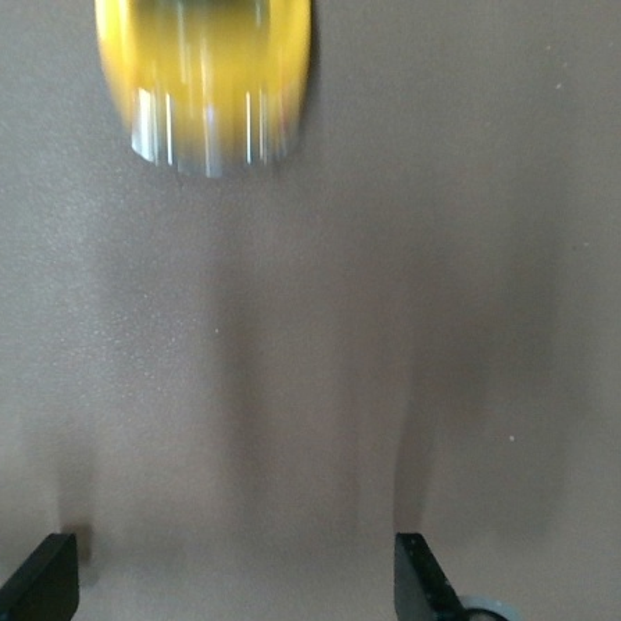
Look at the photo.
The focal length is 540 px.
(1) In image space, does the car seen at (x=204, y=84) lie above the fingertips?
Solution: yes
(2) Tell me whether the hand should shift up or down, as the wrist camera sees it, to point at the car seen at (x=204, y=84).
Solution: up
